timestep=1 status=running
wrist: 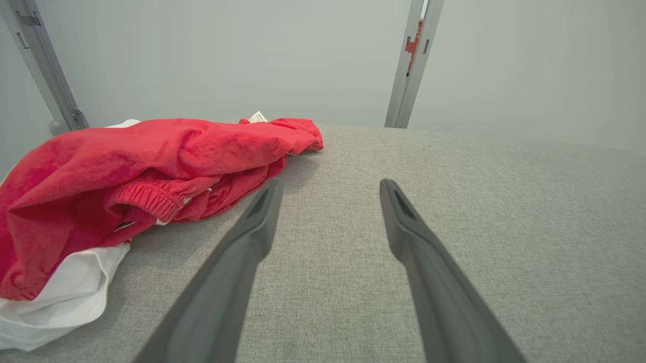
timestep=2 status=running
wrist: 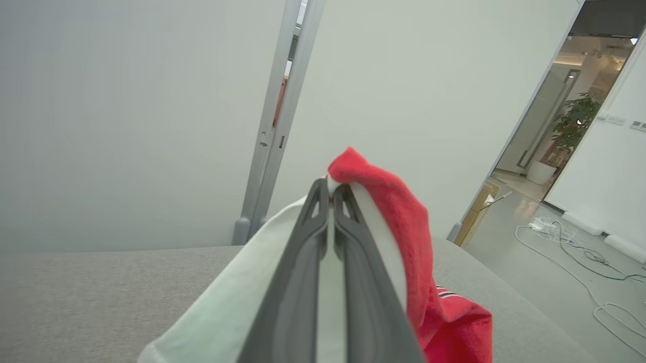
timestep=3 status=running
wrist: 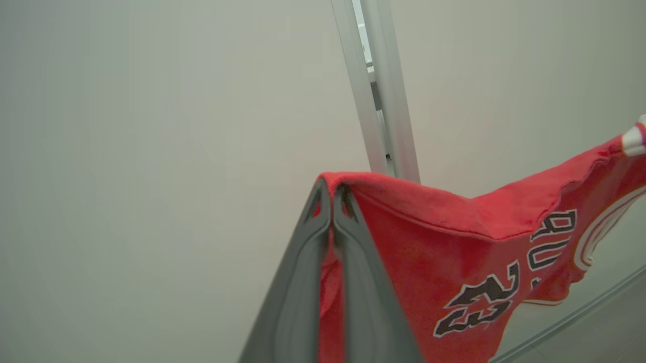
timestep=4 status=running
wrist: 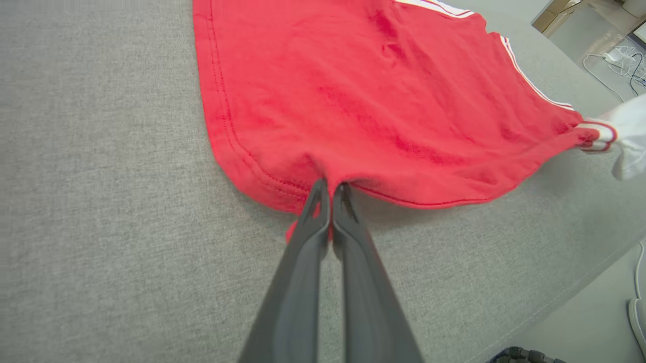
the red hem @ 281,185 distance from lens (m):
0.155
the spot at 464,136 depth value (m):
0.244
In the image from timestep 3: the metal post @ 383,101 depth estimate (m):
0.379
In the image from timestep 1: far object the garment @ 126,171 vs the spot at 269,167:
spot at 269,167
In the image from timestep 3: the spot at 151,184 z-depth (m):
0.319
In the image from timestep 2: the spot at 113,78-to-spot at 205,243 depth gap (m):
0.243
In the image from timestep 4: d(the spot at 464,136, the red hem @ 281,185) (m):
0.194
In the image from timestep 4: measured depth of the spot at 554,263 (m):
0.215
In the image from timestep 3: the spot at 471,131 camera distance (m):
0.414
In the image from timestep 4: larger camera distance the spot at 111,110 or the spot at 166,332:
spot at 111,110
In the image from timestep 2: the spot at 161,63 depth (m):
0.481
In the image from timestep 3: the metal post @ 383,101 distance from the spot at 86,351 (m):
0.573
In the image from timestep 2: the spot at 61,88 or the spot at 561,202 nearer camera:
spot at 61,88
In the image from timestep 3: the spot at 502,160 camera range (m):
0.436
